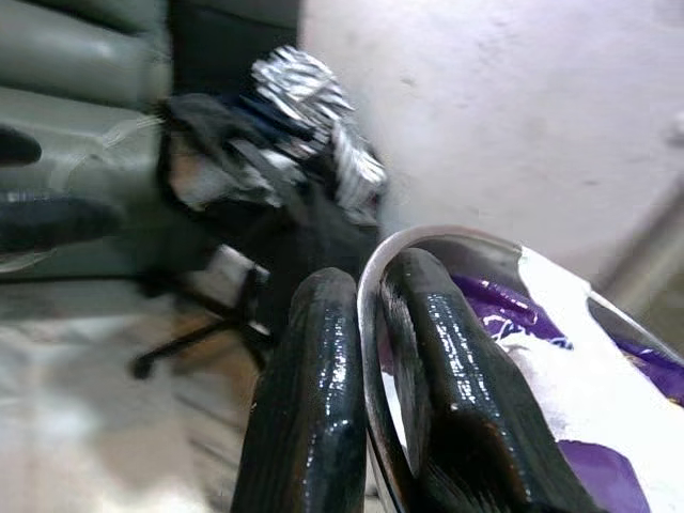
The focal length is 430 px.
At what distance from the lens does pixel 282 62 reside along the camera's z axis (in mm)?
991

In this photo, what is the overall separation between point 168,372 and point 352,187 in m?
0.61

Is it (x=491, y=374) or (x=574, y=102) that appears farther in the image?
(x=574, y=102)

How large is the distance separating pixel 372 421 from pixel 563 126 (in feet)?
3.05

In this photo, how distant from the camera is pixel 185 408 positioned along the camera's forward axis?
38.02 inches

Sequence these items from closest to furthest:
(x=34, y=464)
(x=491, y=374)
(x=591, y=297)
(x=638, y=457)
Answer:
1. (x=491, y=374)
2. (x=638, y=457)
3. (x=591, y=297)
4. (x=34, y=464)

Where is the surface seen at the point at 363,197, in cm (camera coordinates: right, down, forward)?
(5.0, -12.2, 100.8)

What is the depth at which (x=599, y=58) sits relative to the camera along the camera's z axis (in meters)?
0.81

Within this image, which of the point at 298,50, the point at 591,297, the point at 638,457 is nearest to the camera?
the point at 638,457

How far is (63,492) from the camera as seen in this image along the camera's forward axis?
30.75 inches

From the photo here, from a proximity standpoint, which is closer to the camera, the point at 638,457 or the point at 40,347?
the point at 638,457

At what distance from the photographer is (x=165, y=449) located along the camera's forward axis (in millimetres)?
885

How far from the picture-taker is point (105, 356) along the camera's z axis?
0.98m

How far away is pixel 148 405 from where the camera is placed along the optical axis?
93.6 centimetres

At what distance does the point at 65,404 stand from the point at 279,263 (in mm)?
528

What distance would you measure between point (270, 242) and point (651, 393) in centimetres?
75.0

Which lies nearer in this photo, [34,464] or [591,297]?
[591,297]

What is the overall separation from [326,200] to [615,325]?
2.481 ft

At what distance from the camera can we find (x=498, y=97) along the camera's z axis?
96.4cm

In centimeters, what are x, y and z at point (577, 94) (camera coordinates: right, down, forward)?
(45.5, -29.9, 83.6)

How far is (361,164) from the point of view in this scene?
986 millimetres

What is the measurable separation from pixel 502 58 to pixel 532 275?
3.111 feet

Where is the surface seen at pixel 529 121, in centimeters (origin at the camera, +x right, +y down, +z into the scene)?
(39.1, -26.8, 90.4)
